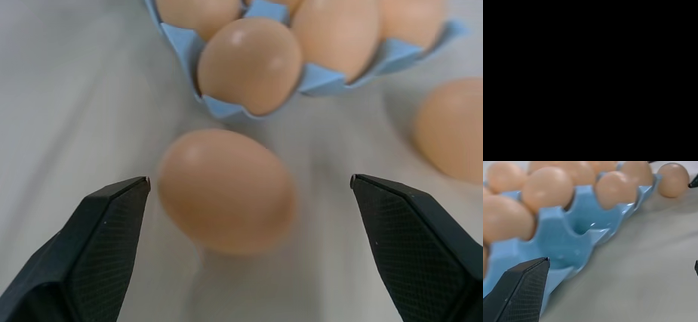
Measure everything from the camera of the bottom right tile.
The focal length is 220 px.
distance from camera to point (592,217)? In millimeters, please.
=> Roughly 214 millimeters.
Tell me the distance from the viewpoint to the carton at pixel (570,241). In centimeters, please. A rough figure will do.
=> 18 centimeters.
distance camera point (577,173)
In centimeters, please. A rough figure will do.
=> The depth is 22 centimeters.
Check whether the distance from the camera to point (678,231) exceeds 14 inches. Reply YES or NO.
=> NO
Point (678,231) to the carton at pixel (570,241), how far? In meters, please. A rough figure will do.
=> I'd say 0.12 meters.
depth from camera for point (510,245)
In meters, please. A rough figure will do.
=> It's roughly 0.15 meters from the lens.
